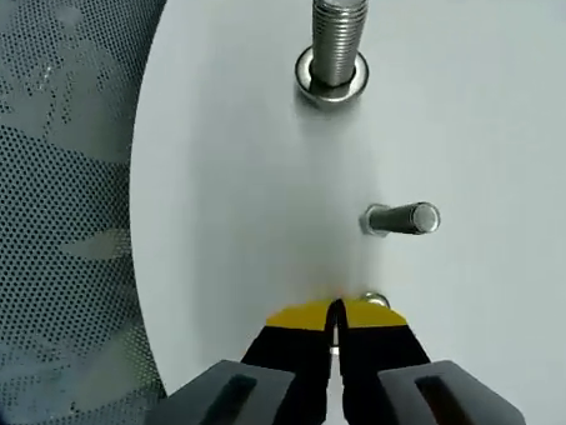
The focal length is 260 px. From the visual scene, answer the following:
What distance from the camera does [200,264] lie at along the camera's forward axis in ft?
0.45

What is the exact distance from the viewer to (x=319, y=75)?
0.11m

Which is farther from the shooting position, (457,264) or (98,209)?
(98,209)

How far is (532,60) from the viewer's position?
5.00 inches

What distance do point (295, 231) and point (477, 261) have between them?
4.42 inches

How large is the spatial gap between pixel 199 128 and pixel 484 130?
17.9 cm

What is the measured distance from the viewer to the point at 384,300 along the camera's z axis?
0.12 m

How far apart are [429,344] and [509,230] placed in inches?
3.56

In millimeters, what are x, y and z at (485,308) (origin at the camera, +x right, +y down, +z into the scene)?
(125, 67, 125)

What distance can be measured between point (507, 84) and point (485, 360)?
0.687ft

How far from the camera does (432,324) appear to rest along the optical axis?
12.7cm

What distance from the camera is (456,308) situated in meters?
0.13

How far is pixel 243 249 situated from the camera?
0.14 m

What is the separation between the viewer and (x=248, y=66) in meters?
0.14

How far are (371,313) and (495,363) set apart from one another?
0.14 meters

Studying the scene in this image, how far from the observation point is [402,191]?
132mm

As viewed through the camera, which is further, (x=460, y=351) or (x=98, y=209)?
(x=98, y=209)

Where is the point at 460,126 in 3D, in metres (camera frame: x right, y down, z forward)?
(0.109, -0.052, 0.131)

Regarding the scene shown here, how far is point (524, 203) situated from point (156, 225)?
23.6 cm

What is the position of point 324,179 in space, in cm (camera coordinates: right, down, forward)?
(2.1, -1.7, 13.5)
